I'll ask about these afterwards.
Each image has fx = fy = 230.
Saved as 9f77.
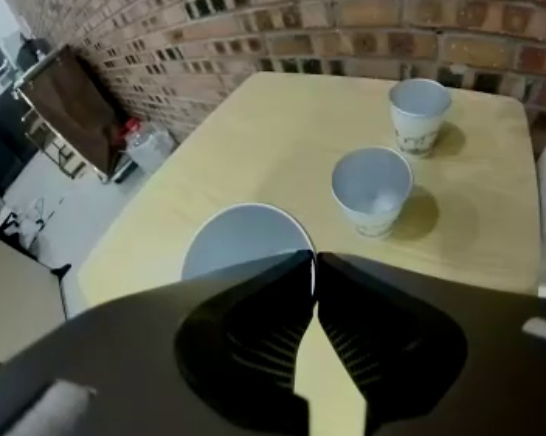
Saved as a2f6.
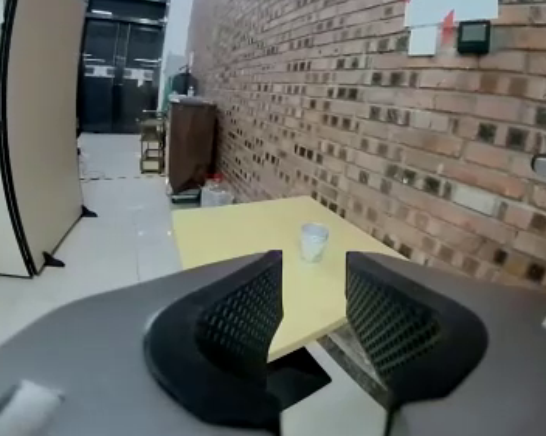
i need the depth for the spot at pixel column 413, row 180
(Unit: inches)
Roughly 24.9 in.
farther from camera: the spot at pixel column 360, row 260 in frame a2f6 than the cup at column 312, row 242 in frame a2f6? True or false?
False.
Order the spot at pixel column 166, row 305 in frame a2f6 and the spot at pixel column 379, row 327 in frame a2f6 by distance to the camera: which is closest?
The spot at pixel column 166, row 305 in frame a2f6 sits closer.
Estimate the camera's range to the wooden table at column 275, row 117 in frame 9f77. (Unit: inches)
The camera is 16.3 in from the wooden table at column 275, row 117 in frame 9f77.
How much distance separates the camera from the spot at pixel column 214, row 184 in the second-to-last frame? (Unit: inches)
I'd say 15.2 in.
